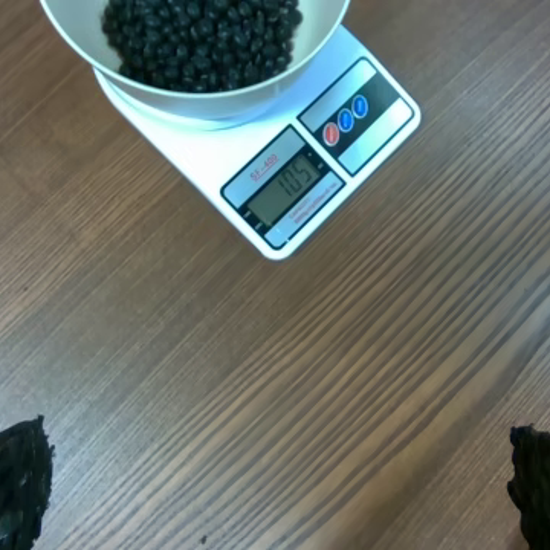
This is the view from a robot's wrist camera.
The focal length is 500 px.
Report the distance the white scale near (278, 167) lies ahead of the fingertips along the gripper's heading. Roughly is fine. ~0.26 meters
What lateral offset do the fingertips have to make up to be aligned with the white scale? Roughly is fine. 0.01 meters left
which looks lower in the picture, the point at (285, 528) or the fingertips the point at (285, 528)
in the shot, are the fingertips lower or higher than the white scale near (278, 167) lower
